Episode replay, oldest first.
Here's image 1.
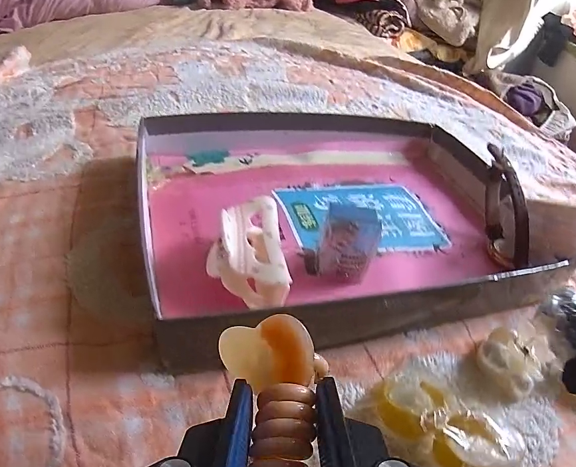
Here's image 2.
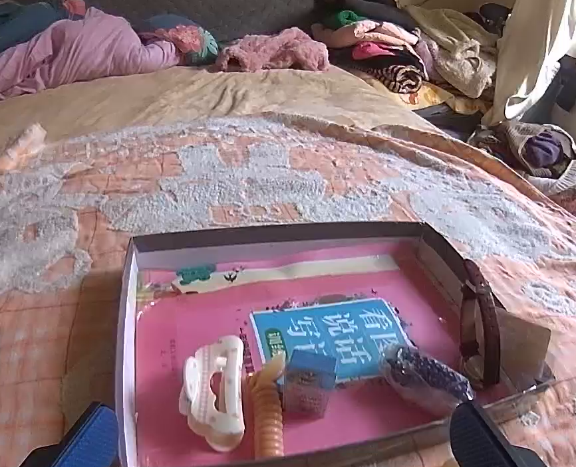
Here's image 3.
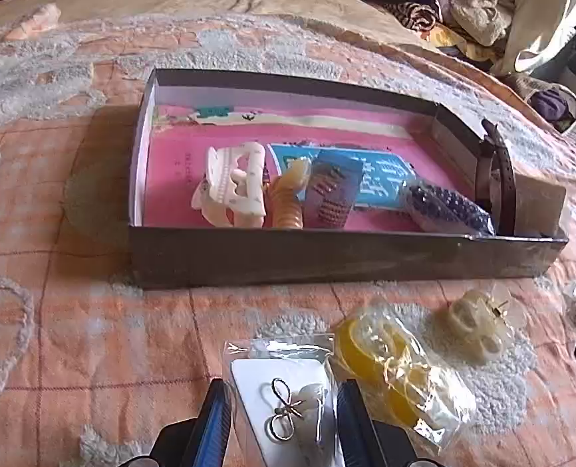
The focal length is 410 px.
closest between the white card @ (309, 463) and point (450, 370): white card @ (309, 463)
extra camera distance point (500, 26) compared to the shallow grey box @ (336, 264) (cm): 124
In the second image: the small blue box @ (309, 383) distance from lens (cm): 23
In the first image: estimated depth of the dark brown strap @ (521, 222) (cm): 27
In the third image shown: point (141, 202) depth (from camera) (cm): 24
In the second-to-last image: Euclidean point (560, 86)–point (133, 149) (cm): 194
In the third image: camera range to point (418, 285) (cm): 24
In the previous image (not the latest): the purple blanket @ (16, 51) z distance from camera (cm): 108
